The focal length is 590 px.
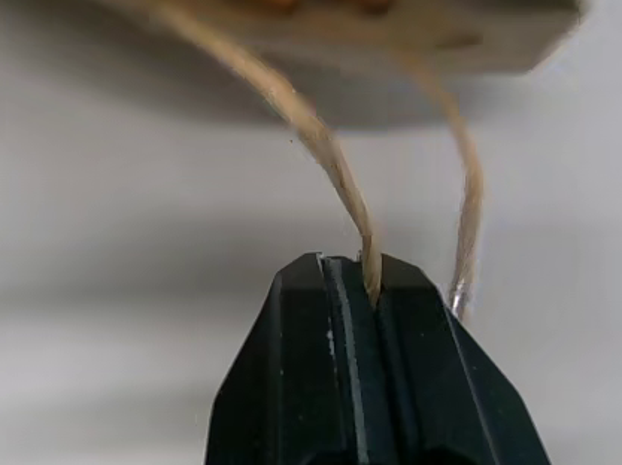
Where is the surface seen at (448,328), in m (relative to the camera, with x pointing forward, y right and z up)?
(0.071, 0.016, -0.011)

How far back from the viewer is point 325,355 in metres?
0.066

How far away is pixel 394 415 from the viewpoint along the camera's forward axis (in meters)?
0.062

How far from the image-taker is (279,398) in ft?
0.200

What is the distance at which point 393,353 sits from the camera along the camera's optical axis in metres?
0.066

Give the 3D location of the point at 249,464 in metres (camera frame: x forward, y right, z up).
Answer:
(0.058, -0.006, -0.023)

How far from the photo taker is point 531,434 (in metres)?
0.063

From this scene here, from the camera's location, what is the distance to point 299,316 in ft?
0.233

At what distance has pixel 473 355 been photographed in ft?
0.226

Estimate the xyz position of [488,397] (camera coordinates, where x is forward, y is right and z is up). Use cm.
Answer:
(6.5, 1.9, -1.8)

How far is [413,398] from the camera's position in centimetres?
6.2

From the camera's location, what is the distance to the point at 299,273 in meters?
0.080
